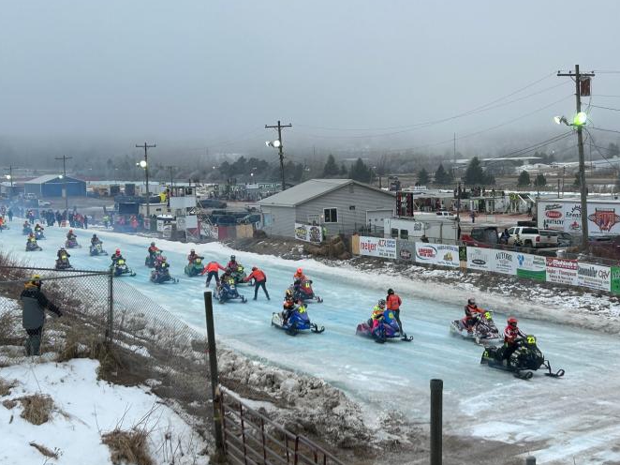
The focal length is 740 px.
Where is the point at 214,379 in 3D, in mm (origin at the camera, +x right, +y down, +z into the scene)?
(-1374, 2108, 10842)

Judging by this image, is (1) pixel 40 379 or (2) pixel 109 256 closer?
(1) pixel 40 379

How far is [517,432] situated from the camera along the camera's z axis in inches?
520

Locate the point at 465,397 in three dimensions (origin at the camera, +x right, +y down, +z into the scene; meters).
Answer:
(3.32, 3.50, 15.73)

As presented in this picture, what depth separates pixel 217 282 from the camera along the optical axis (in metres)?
28.4

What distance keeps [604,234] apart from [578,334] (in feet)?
72.8

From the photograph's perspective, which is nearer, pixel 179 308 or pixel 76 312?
pixel 76 312

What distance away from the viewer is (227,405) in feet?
37.2

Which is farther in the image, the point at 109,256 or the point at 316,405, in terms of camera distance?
the point at 109,256

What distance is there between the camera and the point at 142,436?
1072 centimetres

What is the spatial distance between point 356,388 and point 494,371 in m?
3.65

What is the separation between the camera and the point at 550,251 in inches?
1478

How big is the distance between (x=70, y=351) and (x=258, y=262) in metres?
28.2

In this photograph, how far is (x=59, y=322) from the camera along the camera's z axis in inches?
554

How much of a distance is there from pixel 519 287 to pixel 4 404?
877 inches

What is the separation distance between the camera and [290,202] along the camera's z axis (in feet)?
158

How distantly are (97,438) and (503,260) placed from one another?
23.0 metres

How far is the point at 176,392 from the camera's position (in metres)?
12.5

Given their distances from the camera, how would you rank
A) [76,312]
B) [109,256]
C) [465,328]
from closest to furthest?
[76,312] → [465,328] → [109,256]

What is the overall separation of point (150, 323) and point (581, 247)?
26649mm

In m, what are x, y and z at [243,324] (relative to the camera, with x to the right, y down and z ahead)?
(-2.13, 2.95, 24.02)

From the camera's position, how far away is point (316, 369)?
1818 centimetres

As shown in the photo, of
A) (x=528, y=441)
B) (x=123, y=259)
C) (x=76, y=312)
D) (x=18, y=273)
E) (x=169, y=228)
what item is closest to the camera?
(x=528, y=441)
